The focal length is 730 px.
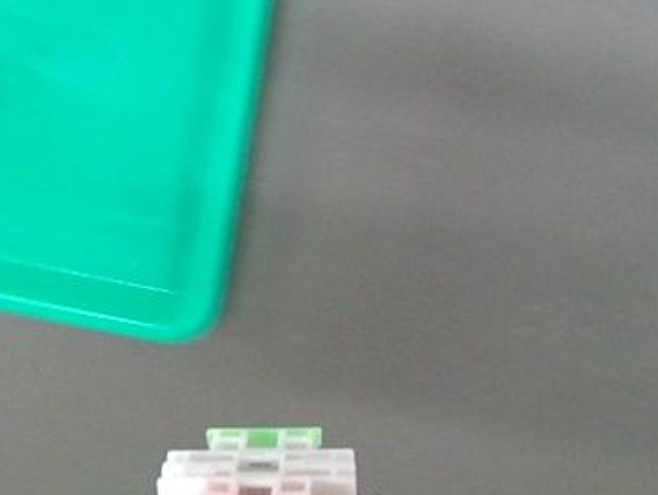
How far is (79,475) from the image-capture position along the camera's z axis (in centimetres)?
60.6

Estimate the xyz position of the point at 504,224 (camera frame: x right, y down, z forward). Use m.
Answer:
(0.115, -0.014, 0.483)

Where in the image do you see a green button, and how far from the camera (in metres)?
[266,439], 0.144 metres

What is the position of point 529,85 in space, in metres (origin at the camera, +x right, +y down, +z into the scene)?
(0.118, -0.095, 0.441)

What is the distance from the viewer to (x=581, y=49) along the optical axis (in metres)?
0.430

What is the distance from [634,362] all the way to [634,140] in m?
0.171

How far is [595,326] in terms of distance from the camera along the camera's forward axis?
51.6 centimetres

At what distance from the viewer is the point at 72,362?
21.63 inches

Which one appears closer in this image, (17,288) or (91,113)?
(91,113)

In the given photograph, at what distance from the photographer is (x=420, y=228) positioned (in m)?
0.487

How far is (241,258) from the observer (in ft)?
1.645

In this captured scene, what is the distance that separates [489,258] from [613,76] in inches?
5.36

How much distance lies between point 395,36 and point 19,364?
36.9 centimetres

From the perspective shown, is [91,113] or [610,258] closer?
[91,113]

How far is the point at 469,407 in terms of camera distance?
55.5cm

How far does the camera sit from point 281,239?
494 mm

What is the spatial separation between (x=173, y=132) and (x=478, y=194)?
0.648 ft

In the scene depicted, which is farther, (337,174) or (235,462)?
(337,174)
